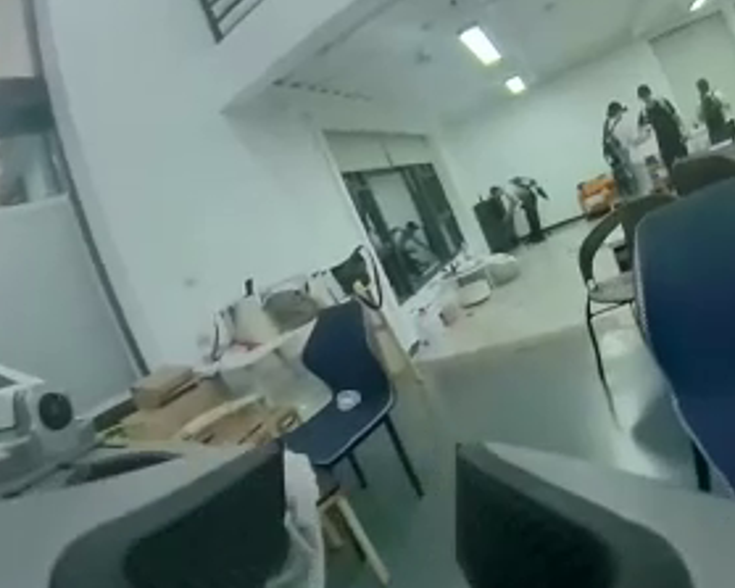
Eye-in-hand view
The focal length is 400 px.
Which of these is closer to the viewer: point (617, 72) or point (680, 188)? Closer: point (680, 188)
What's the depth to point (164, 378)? About 8.4 ft from the camera.
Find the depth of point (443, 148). Point (443, 148) sits about 26.9 ft away.
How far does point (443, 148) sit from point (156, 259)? Straight line: 22.5 ft.
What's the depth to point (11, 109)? About 8.0 ft.
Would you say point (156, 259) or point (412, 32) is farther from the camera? Point (412, 32).
